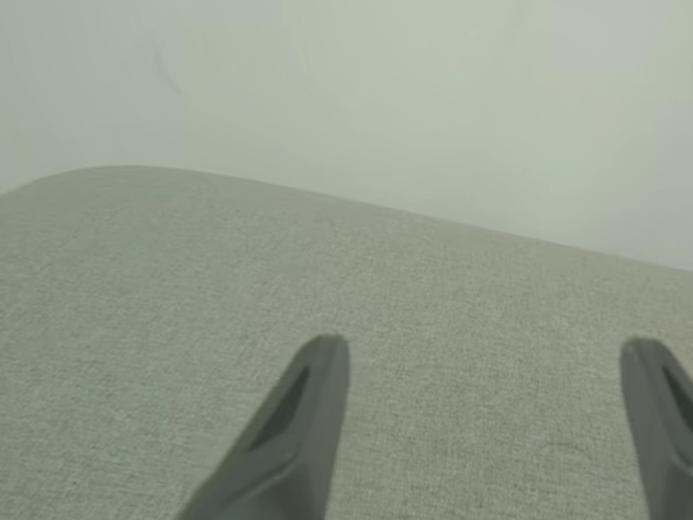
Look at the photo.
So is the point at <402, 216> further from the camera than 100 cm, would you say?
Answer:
no
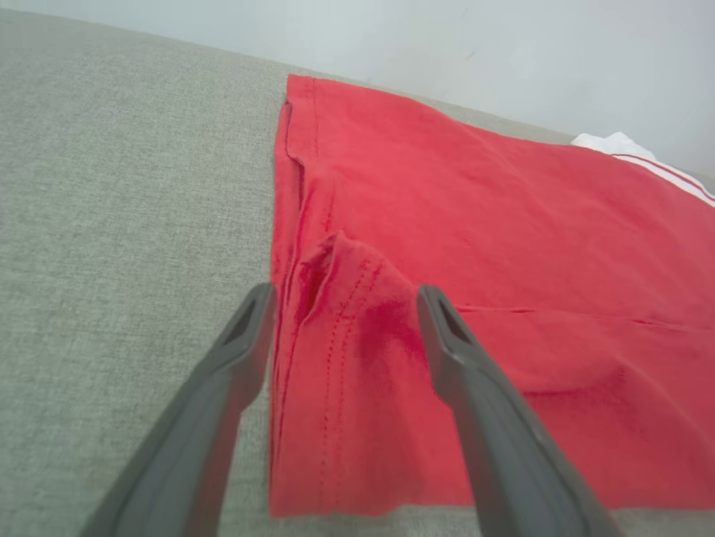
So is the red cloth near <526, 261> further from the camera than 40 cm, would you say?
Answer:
no
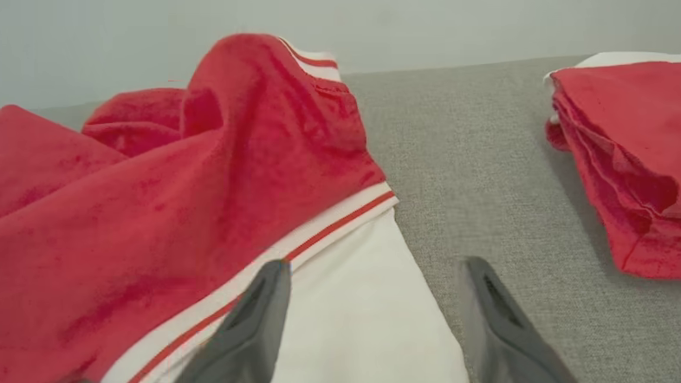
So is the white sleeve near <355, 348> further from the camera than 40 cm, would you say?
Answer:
no
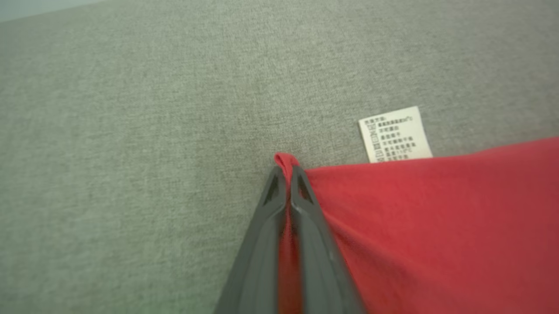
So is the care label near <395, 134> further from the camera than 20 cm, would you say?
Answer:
no
